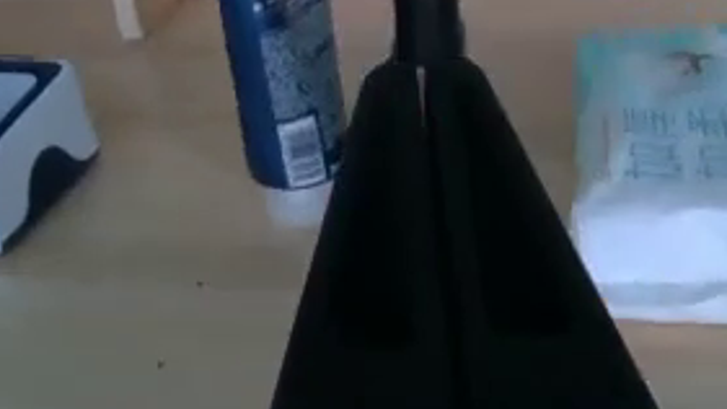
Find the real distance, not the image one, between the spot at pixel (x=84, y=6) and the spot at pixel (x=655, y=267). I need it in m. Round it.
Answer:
Roughly 0.60 meters.
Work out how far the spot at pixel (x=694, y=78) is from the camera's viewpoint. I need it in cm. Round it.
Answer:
Close to 33 centimeters.
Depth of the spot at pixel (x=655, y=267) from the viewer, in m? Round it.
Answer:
The camera is 0.29 meters from the spot at pixel (x=655, y=267).
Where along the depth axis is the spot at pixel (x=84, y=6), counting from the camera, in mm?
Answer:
Approximately 734 millimeters.
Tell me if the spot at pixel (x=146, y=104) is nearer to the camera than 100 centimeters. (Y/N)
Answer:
Y
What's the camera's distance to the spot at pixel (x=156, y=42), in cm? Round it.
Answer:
62 centimeters from the camera.
